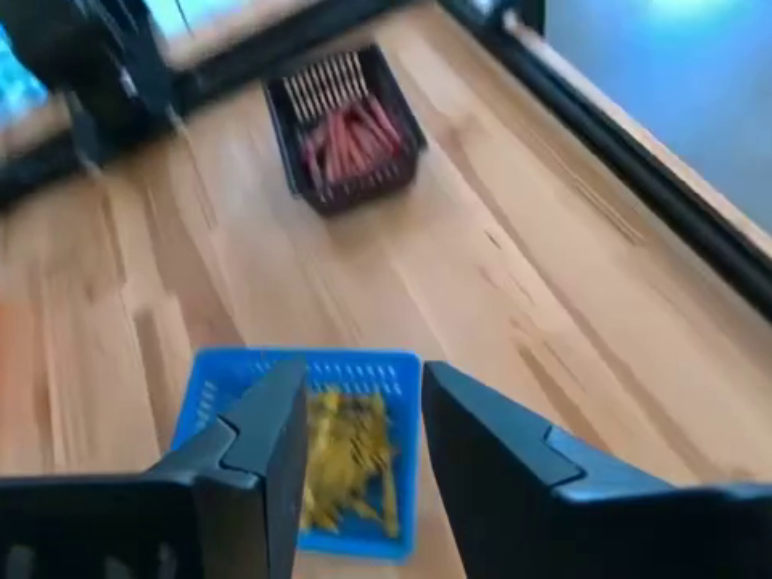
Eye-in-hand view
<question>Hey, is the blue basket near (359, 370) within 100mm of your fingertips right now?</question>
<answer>No.</answer>
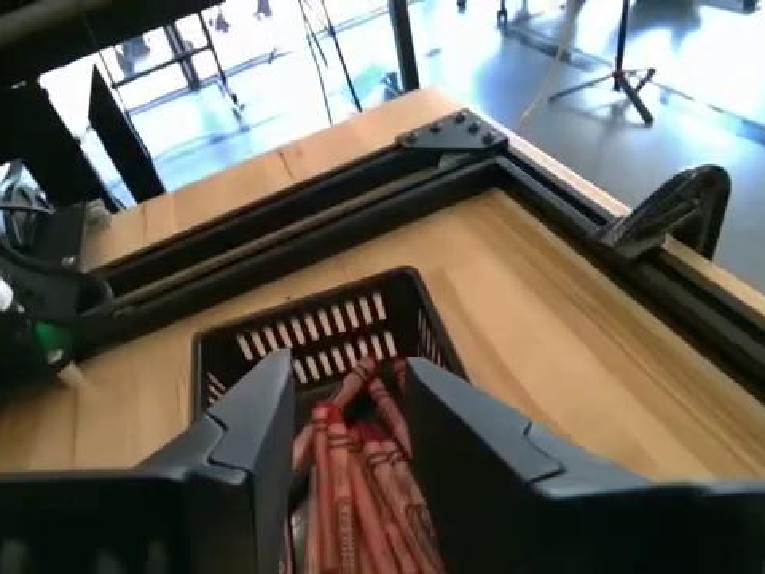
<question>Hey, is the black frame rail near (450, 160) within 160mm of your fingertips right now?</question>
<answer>No.</answer>
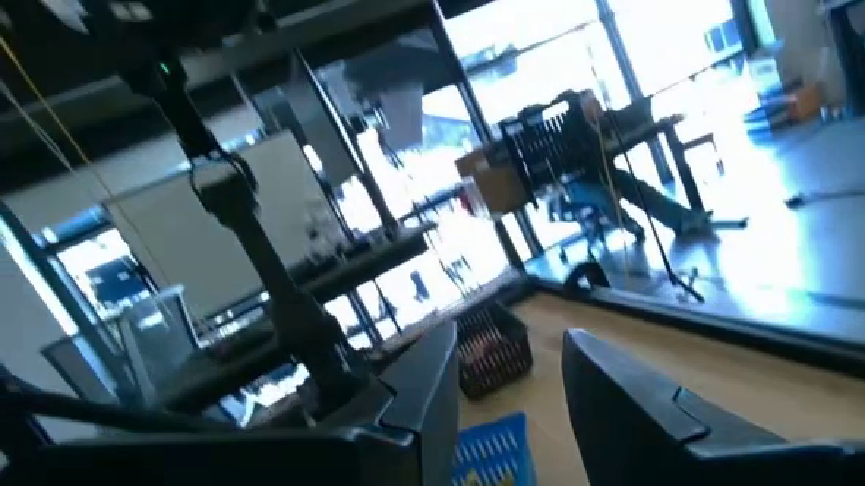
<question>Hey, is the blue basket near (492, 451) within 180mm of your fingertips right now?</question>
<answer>No.</answer>
